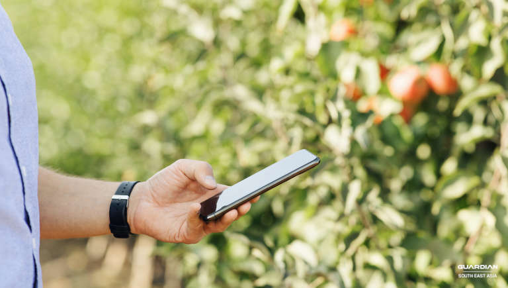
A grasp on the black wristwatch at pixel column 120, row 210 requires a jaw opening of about 21 mm.
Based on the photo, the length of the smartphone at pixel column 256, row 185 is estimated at 140 mm.
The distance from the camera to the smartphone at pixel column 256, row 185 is 760 mm.
